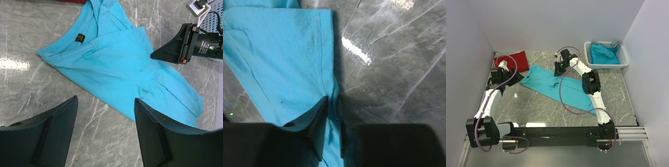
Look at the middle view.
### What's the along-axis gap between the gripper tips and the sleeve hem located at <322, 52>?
About 24 mm.

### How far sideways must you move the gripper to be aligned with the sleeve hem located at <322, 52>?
Roughly 9 mm to the left for the sleeve hem located at <322, 52>.

